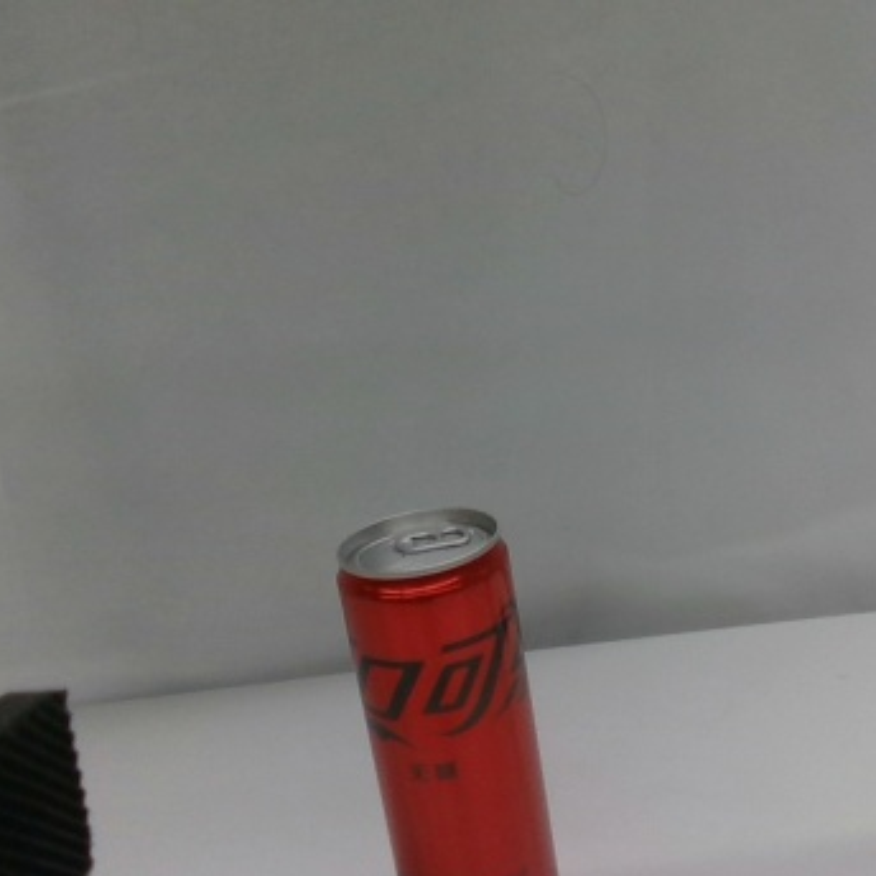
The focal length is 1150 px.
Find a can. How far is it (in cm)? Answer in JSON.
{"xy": [426, 581], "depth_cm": 35.0}
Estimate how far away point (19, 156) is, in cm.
54.4
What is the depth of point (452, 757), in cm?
36.4
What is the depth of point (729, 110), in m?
0.55
